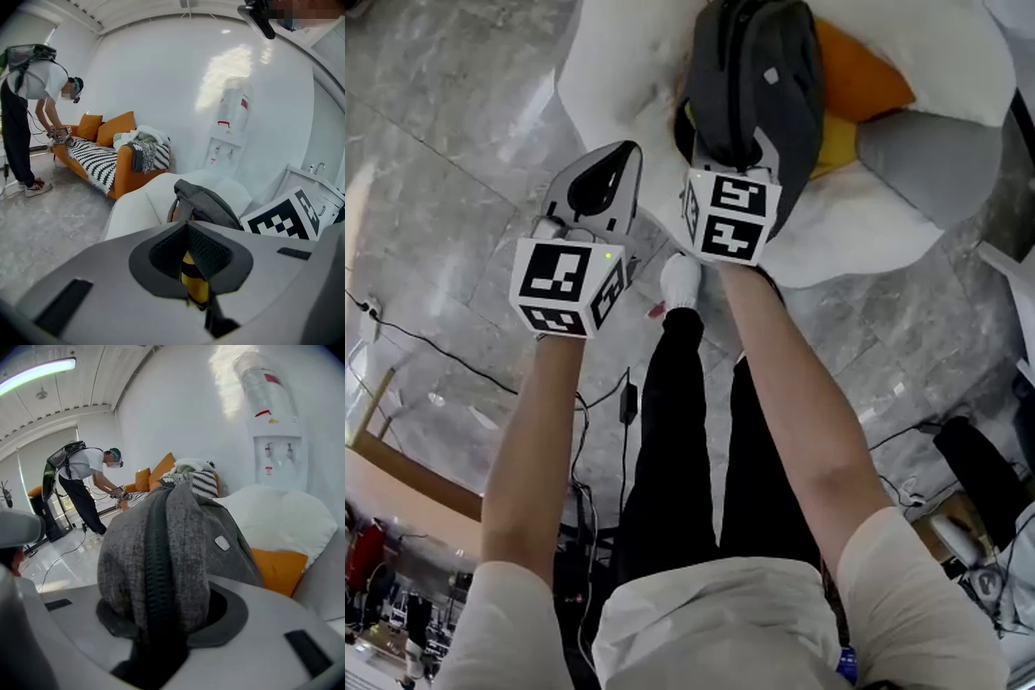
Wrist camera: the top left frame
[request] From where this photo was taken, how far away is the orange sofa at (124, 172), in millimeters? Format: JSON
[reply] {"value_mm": 548}
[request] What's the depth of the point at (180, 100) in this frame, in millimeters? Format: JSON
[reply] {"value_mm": 955}
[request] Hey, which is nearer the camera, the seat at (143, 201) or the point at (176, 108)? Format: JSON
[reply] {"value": "seat at (143, 201)"}
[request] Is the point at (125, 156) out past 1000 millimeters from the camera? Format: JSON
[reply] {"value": false}
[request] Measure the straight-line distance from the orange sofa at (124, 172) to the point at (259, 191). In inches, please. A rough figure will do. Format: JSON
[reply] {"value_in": 53}
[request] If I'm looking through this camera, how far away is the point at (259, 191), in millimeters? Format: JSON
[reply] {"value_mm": 921}
